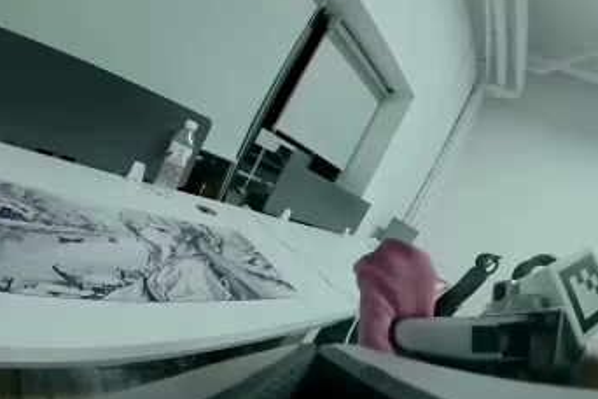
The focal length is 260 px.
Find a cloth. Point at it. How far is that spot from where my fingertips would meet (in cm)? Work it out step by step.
Where the fingertips would meet: at (336, 340), depth ≈ 11.0 cm
Cloth: at (397, 279), depth ≈ 20.2 cm
Ahead = object depth − fingertip depth = 20.2 − 11.0 = 9.2 cm
Right of the fingertips ≈ 5.5 cm
Down from the fingertips ≈ -0.5 cm
Total distance = √(ahead² + right² + down²) = √(9.2² + 5.5² + (-0.5)²) = 10.7 cm
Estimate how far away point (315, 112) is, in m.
1.38
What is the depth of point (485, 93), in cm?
250.2
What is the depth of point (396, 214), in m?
2.32
